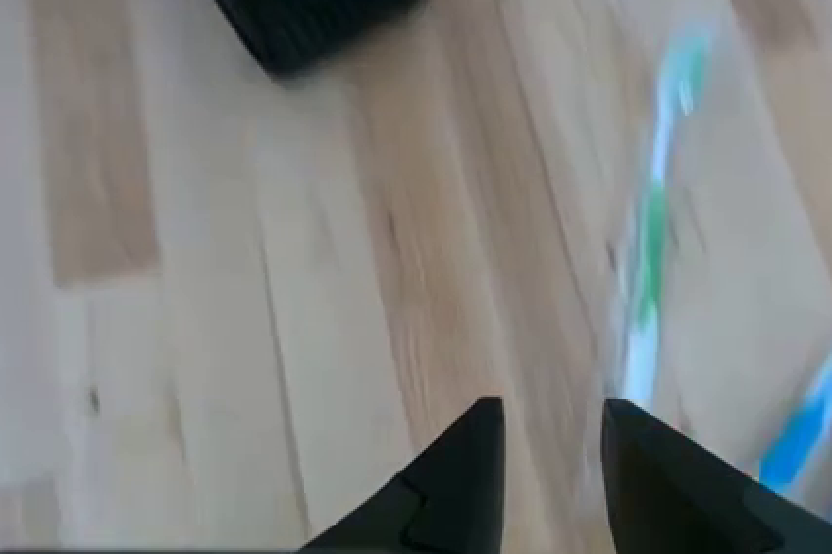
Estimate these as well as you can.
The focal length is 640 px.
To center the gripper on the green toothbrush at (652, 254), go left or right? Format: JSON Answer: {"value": "right"}
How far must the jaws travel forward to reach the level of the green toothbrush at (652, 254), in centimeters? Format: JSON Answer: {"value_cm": 15.0}
